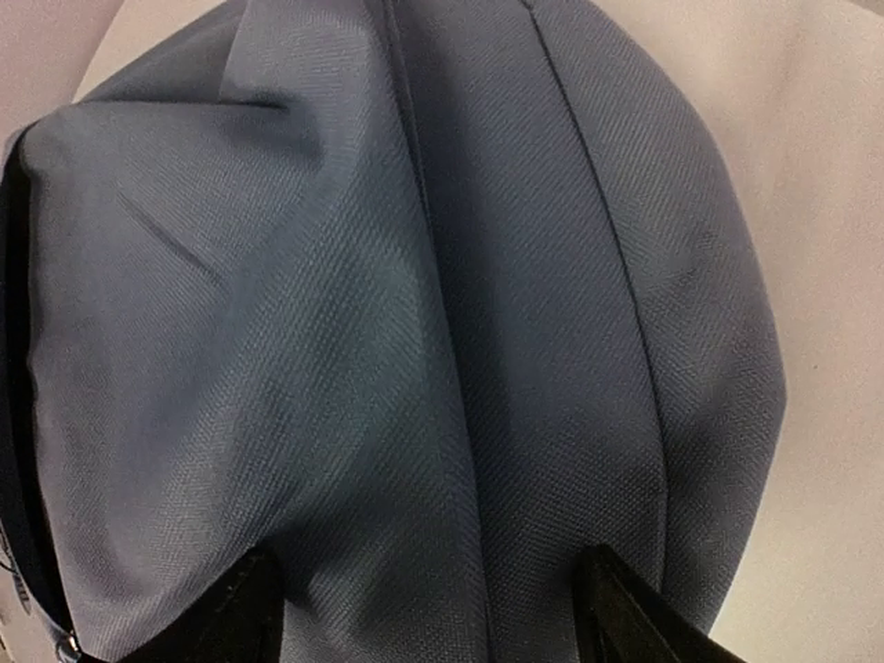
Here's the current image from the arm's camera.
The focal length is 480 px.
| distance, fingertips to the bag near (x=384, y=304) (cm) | 5.9 |
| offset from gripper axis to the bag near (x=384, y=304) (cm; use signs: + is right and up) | -1.3, 4.7 |
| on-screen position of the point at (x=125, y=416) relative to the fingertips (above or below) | above |
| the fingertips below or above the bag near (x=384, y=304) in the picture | below |
